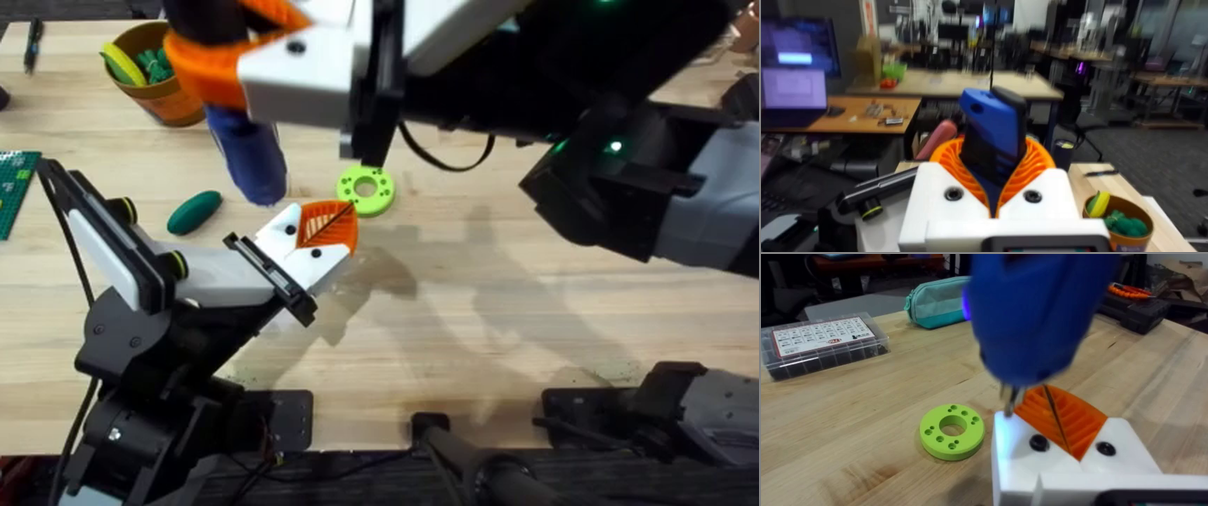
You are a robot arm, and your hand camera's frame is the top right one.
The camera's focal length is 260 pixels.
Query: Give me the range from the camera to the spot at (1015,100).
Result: Around 112 mm.
